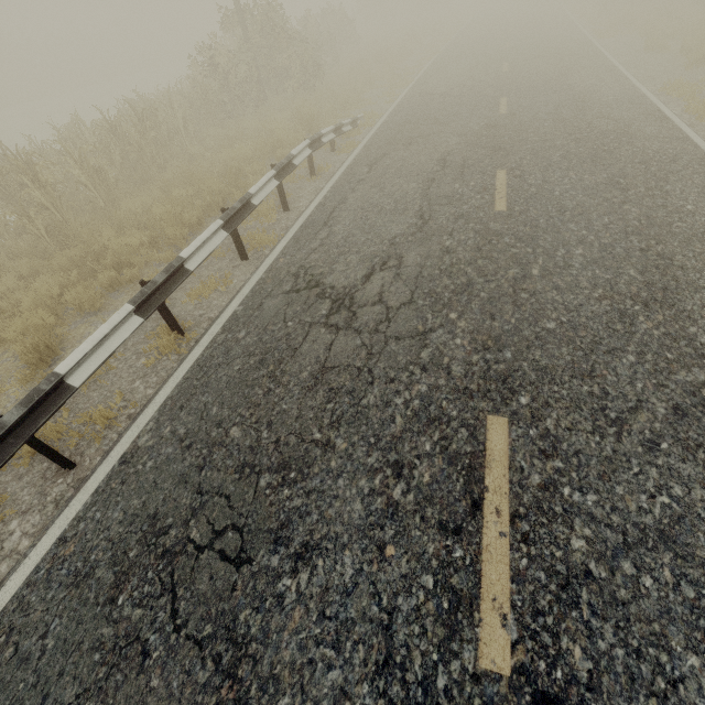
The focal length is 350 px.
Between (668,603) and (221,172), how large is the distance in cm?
1210

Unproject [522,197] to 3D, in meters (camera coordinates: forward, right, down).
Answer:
(6.02, 2.91, -2.64)

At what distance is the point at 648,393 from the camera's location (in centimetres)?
313

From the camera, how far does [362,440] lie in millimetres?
3201

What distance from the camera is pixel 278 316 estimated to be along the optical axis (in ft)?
15.6

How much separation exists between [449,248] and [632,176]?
3.81 meters

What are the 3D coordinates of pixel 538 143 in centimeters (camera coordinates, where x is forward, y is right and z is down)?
(768, 405, -455)

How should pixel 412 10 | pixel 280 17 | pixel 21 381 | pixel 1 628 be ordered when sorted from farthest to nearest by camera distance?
pixel 412 10
pixel 280 17
pixel 21 381
pixel 1 628

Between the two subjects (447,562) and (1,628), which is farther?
(1,628)

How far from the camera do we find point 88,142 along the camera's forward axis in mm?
11297

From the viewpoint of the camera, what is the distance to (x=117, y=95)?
3419 centimetres

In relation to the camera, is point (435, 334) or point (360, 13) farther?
point (360, 13)

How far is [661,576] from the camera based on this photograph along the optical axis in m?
2.22

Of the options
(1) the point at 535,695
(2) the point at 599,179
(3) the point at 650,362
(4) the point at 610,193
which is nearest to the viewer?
(1) the point at 535,695

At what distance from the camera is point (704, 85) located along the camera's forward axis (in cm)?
960

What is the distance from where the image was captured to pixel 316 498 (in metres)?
2.89

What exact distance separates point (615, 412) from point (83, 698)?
4395 millimetres

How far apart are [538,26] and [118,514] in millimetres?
30046

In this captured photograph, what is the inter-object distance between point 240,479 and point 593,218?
595 cm

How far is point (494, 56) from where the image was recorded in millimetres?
15820

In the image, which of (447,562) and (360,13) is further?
(360,13)

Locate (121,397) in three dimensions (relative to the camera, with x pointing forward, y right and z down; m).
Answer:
(4.34, -2.84, 0.55)

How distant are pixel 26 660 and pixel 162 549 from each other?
1.00 meters
